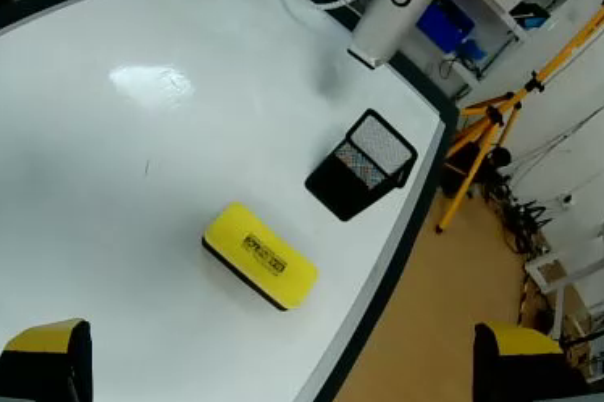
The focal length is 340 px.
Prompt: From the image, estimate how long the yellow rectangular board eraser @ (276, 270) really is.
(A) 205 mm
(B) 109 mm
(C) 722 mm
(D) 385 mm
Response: (B)

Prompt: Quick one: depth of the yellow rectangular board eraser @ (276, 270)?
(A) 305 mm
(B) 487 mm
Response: (A)

